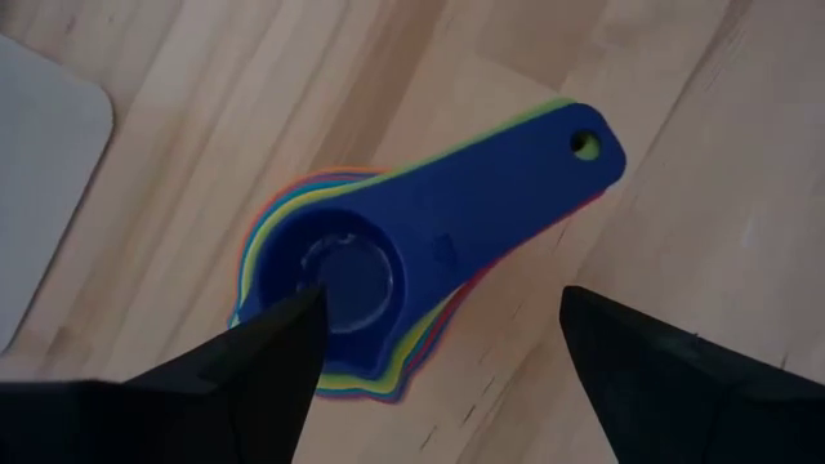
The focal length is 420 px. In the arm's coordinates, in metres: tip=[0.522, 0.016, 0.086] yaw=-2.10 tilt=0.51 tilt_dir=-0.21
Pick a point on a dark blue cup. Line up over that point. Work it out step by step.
Dark blue cup: at (445, 226)
Where the gripper would land: (460, 305)
Error right in the image ≈ -0.003 m
Error up in the image ≈ 0.025 m
Image right, in the arm's axes = (cos(yaw), sin(yaw)) = (cos(-2.10), sin(-2.10)) = (-0.505, -0.863)
Image up, in the arm's axes = (-sin(yaw), cos(yaw)) = (0.863, -0.505)
Move = error right · image right + error up · image up = -0.003 · (-0.505, -0.863) + 0.025 · (0.863, -0.505) = (0.023, -0.010) m
Goal = tip + move = (0.522, 0.016) + (0.023, -0.010) = (0.545, 0.006) m
Distance to move = √(0.023² + (-0.010)²) = 0.025 m
Already lined up (within 0.02 m)? 0.025 ≥ 0.02, so no
